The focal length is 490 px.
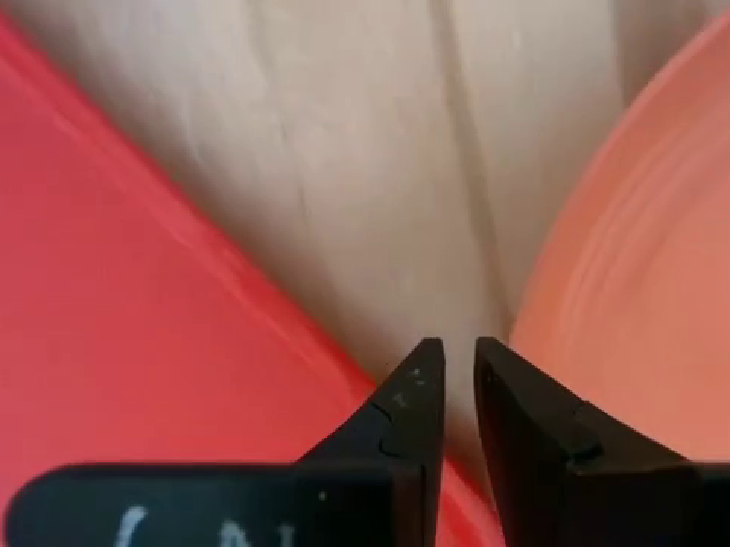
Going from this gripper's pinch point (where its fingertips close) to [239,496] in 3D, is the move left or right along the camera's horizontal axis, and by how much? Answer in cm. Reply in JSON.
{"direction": "left", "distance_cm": 3.1}

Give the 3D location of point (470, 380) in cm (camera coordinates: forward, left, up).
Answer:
(16.9, -3.7, -3.7)

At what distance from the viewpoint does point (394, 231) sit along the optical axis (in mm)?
157

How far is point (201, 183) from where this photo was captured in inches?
6.28

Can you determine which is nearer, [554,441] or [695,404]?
[554,441]

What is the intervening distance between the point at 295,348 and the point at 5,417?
0.11 metres

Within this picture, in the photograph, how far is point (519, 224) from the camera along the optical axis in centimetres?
15.3

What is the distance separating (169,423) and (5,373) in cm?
5.8

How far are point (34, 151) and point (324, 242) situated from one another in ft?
0.30

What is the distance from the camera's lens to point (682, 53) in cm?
13.5

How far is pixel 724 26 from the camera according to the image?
132 millimetres

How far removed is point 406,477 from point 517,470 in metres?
0.04

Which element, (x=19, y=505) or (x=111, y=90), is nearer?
(x=19, y=505)

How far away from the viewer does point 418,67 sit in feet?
0.47

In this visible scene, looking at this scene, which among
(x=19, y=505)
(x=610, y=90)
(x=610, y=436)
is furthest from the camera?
(x=610, y=90)

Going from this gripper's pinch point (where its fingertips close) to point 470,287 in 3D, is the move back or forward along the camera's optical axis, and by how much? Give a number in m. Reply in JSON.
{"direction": "forward", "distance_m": 0.052}

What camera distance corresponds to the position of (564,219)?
0.494 ft

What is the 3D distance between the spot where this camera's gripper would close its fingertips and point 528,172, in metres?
0.07

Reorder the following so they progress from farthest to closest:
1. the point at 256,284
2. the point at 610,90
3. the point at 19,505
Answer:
1. the point at 256,284
2. the point at 610,90
3. the point at 19,505

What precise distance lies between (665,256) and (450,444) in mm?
98

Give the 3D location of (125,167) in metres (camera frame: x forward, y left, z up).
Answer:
(0.158, 0.073, 0.032)

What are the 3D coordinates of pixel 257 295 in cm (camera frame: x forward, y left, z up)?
(16.6, 3.5, -0.7)

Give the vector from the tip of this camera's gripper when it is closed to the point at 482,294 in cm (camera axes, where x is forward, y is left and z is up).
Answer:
(5.2, -1.7, 1.3)

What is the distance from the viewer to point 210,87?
0.498 ft

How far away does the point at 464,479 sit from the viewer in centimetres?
17.2
